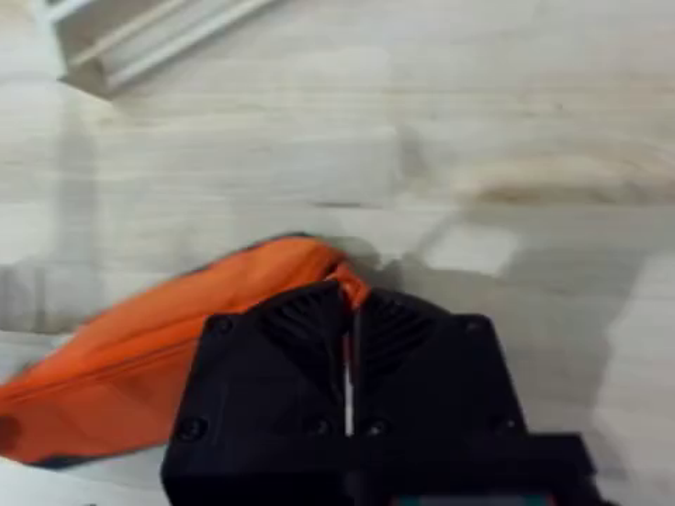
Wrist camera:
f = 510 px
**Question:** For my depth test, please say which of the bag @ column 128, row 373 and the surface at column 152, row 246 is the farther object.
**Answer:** surface at column 152, row 246

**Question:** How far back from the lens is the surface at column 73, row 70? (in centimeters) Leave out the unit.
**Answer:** 31.2

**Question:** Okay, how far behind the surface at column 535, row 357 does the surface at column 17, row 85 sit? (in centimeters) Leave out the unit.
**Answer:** 10.8

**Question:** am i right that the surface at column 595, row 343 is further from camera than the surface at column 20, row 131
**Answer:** Nope.

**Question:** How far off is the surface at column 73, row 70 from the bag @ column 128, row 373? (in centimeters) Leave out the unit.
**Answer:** 19.2

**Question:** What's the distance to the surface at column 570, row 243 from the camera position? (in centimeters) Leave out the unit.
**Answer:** 26.1

